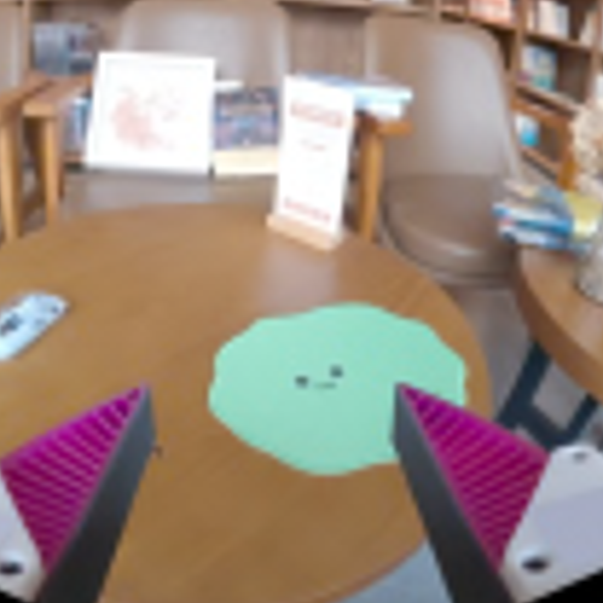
Kindly provide the distance between the round wooden table seen at (182, 455) and the mint-green round mat seen at (333, 379). Use a full sentence.
The distance from the round wooden table seen at (182, 455) to the mint-green round mat seen at (333, 379) is 16.2 cm.
How long would a straight line from the spot at pixel (2, 339) to the small light-blue mouse seen at (20, 321) be? Use a full sentence.
The estimated distance from the small light-blue mouse seen at (20, 321) to the spot at pixel (2, 339) is 3.1 cm.
What's the camera depth reading for the small light-blue mouse seen at (20, 321)? Use a full sentence.
The estimated depth of the small light-blue mouse seen at (20, 321) from the camera is 46.4 cm.
Could you estimate how far the mint-green round mat seen at (333, 379) is from the camera? Use a full sentence.
In camera coordinates, the mint-green round mat seen at (333, 379) has a depth of 48.1 cm.
How far is the round wooden table seen at (182, 455) from where the picture was taken? Use a full sentence.
The camera is separated from the round wooden table seen at (182, 455) by 38.8 cm.
camera to the spot at pixel (14, 211) distance pls
Use a full sentence.
The spot at pixel (14, 211) appears at a camera distance of 95.2 cm.
What's the depth to the spot at pixel (501, 37)? Use a full sentence.
The spot at pixel (501, 37) lies at roughly 328.1 cm from the camera.
